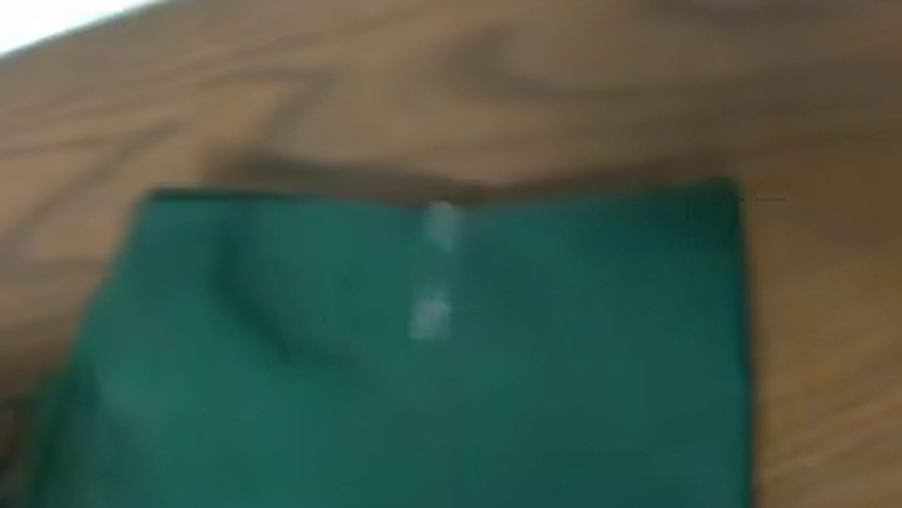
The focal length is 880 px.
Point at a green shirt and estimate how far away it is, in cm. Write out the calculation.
Position in the image: (414, 406)
Edges: (34, 428), (754, 414)
Apparent size = √((754 - 34)² + (428 - 414)²) = 720 px
Actual size ≈ 25.9 cm
Depth = focal length · actual size / apparent size = 880 · 25.9 / 720 = 31.7 cm
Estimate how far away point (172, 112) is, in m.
0.388
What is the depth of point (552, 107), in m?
0.339
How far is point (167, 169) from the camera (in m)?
0.381
